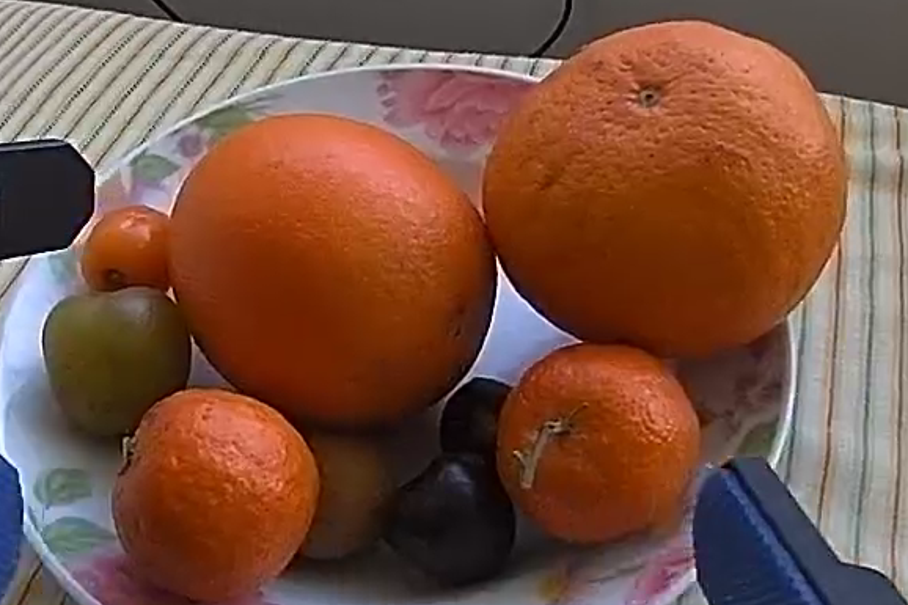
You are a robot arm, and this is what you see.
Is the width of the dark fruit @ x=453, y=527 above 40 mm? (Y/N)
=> N
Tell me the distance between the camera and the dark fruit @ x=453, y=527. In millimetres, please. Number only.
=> 168
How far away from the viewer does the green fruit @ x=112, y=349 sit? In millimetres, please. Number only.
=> 192
